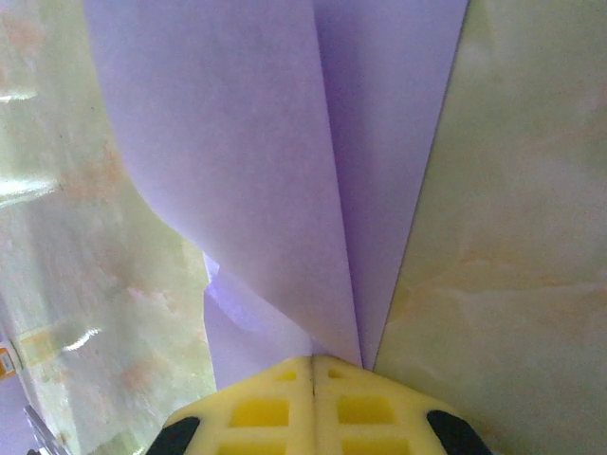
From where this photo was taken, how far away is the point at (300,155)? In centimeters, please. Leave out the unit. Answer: 7.5
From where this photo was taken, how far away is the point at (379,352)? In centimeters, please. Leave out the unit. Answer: 7.9
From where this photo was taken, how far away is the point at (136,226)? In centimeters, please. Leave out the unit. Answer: 14.0
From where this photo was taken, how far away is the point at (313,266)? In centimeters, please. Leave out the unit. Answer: 8.3
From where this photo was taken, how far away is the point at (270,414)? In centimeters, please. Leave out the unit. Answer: 7.2
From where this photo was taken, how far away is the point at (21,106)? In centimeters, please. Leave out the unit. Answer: 18.9
